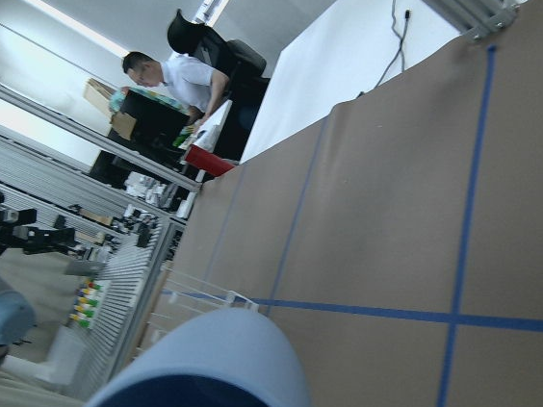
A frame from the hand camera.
Of the spot at pixel x=318, y=231 and the spot at pixel x=488, y=116, nearest the camera position is the spot at pixel x=488, y=116.
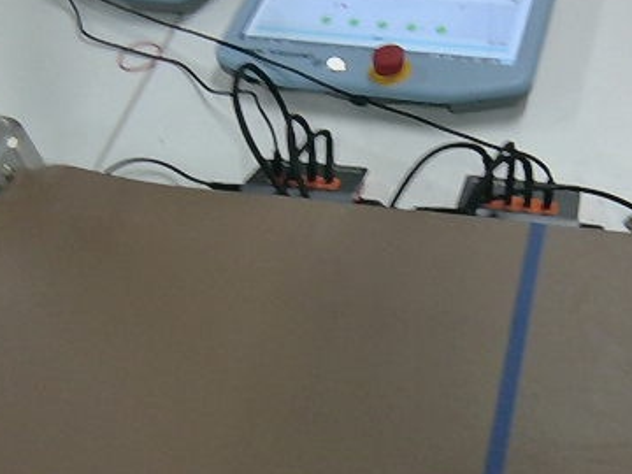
Of the spot at pixel x=323, y=208 and the spot at pixel x=532, y=118, nearest the camera position is the spot at pixel x=323, y=208.
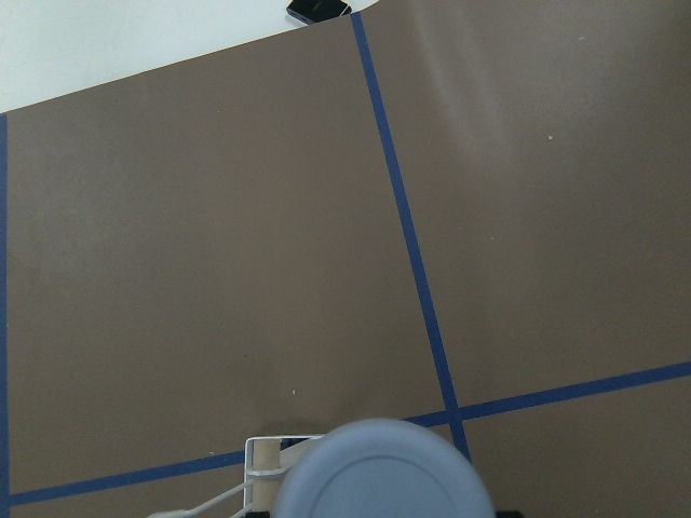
Of the spot at pixel x=542, y=65 and the spot at pixel x=30, y=112, nearest the camera position is the spot at pixel x=542, y=65.
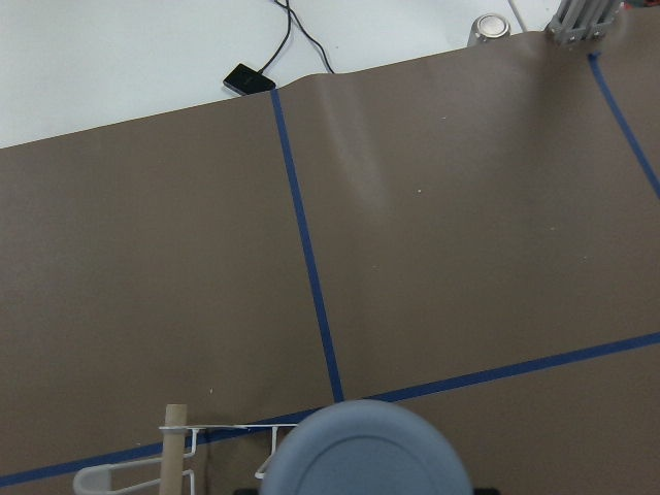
Of the spot at pixel x=134, y=133 and the spot at pixel x=572, y=239, nearest the camera position is the spot at pixel x=572, y=239.
